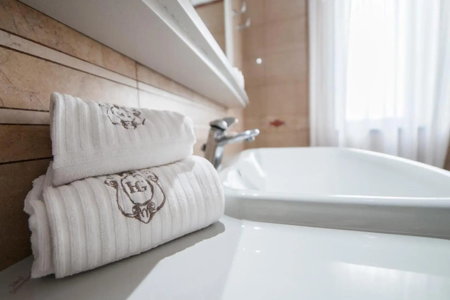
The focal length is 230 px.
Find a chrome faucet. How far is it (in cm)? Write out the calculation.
Position in the image: (223, 139)
Opposite edges: (204, 155), (257, 129)
Size in the image = √((257 − 204)² + (155 − 129)²) = 59 px
Actual size ≈ 15.7 cm
Depth = focal length × actual size / size in the image = 230 × 15.7 / 59 = 61.2 cm
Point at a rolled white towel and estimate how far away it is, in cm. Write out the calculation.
Position in the image: (124, 214)
Opposite edges: (32, 243), (220, 184)
Size in the image = √((220 − 32)² + (243 − 184)²) = 197 px
Actual size ≈ 24.4 cm
Depth = focal length × actual size / size in the image = 230 × 24.4 / 197 = 28.5 cm
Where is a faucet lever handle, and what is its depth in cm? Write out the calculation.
Position in the image: (223, 123)
Opposite edges: (209, 125), (238, 120)
Size in the image = √((238 − 209)² + (125 − 120)²) = 29 px
Actual size ≈ 7.5 cm
Depth = focal length × actual size / size in the image = 230 × 7.5 / 29 = 59.5 cm
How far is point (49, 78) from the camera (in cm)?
33.6
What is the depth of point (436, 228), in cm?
30.6
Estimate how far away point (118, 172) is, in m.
0.304
